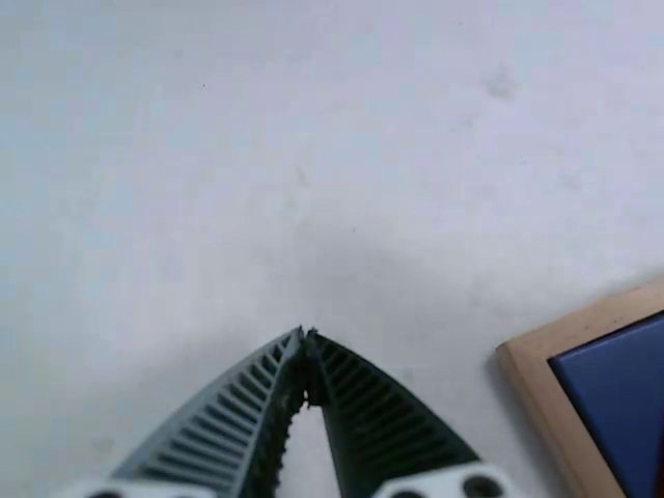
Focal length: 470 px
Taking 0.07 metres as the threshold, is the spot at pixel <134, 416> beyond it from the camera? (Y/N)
Y

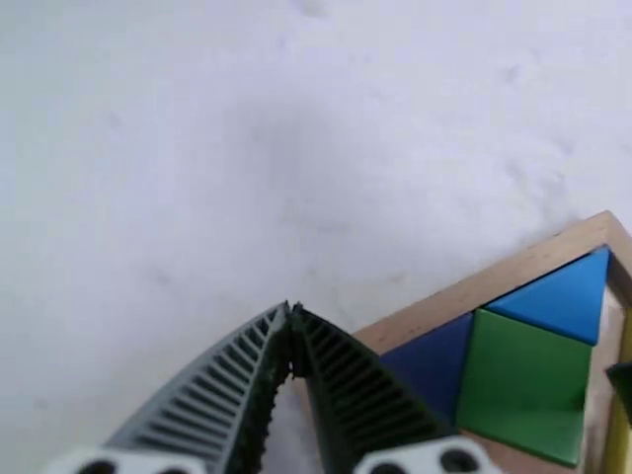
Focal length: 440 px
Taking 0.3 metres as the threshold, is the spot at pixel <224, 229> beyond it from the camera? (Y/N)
N

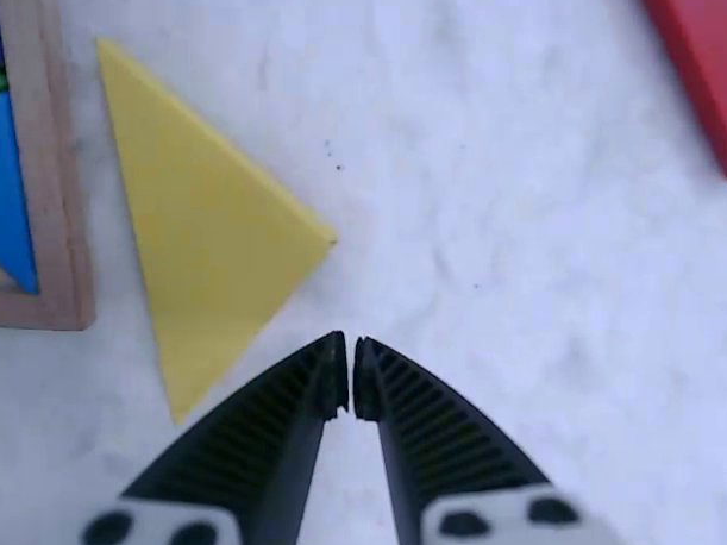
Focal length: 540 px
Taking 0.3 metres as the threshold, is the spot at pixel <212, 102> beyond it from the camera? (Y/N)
N

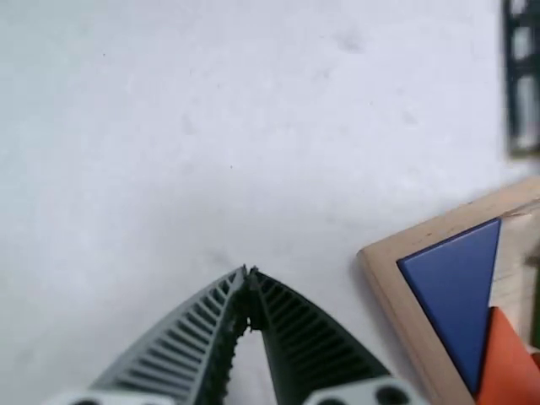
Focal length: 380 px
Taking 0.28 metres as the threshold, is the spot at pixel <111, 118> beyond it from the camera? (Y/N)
N

